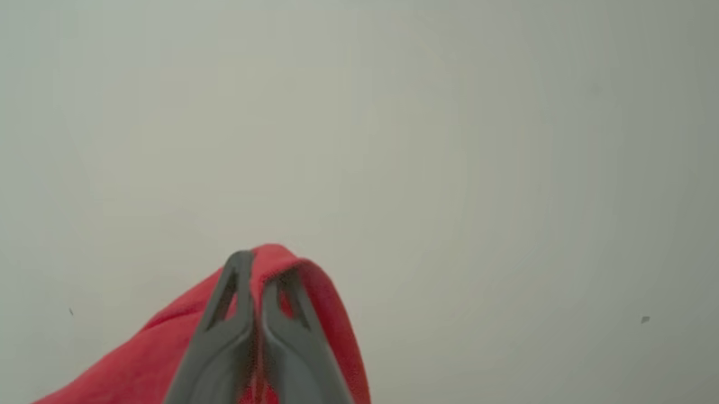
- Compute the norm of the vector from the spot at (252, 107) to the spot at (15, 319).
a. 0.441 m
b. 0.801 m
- a.
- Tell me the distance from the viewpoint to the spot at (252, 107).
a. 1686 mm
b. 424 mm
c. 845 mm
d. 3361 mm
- b.
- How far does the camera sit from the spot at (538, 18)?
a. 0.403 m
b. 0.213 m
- a.
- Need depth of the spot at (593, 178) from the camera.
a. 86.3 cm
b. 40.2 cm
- b.
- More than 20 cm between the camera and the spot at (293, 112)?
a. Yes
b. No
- a.
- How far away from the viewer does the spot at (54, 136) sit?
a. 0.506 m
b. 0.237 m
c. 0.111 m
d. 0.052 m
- a.
